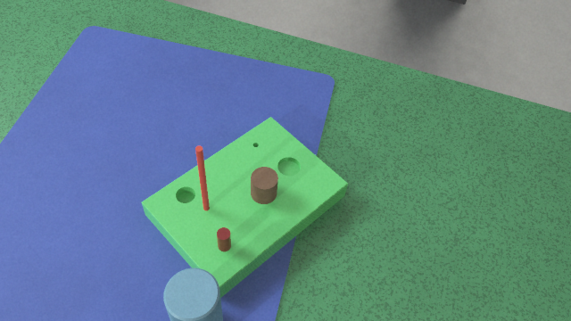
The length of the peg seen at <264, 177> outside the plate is 19 millimetres.
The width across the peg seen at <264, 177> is 18 millimetres.
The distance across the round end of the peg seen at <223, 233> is 9 millimetres.
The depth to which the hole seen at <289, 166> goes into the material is 5 millimetres.
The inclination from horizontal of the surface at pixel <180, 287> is 0°.
